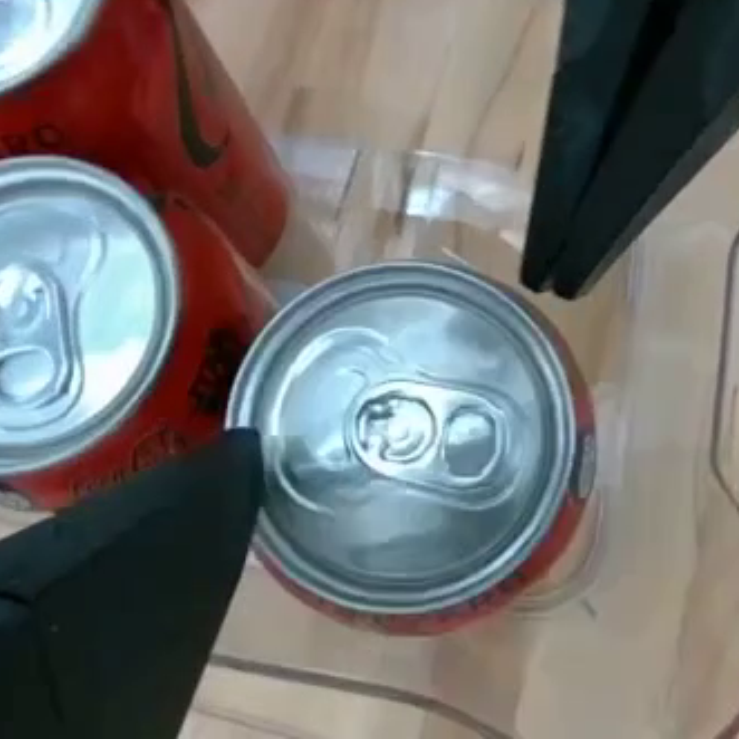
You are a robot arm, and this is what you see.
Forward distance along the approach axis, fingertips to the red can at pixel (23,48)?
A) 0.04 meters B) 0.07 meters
A

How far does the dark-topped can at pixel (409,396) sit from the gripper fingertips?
0.02 meters

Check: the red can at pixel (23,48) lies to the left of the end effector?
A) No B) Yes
B

